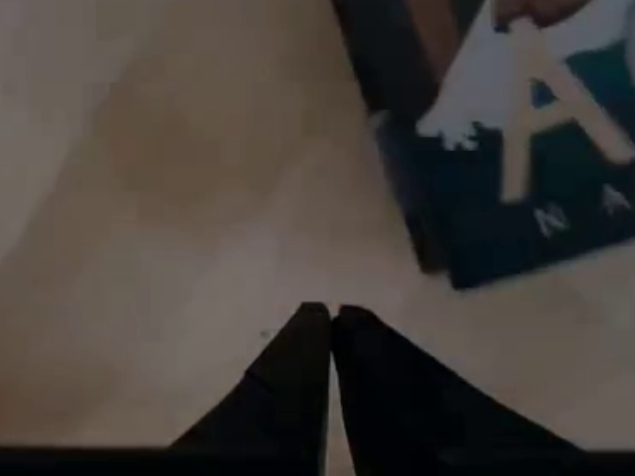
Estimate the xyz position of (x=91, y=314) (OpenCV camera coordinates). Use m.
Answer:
(-0.060, 0.020, 0.143)

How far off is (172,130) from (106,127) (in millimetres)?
16

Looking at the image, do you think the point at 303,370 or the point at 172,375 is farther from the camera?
the point at 172,375

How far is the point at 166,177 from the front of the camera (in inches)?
5.13

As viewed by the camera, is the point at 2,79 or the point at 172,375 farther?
the point at 172,375

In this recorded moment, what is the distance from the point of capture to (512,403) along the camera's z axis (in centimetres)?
14.6

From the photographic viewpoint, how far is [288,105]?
0.124m

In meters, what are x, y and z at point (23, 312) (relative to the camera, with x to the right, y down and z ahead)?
(-0.079, 0.020, 0.144)

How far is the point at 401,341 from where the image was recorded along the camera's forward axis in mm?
88

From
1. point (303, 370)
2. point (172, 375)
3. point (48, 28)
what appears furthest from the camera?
point (172, 375)

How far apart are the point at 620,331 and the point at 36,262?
14.7 centimetres

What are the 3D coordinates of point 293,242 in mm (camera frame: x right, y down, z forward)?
(-6, 1, 134)

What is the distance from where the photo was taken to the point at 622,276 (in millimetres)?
134

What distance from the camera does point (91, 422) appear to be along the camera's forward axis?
0.154m

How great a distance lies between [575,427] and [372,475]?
0.295 feet

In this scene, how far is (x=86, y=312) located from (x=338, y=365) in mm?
80

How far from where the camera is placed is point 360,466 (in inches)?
3.47

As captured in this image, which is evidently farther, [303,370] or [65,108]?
[65,108]

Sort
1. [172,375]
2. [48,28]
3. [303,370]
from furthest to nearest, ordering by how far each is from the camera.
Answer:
[172,375]
[48,28]
[303,370]

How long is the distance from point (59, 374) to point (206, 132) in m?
0.081

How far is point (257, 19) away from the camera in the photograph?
4.66 inches

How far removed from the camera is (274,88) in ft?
0.403

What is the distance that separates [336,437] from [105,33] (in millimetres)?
118
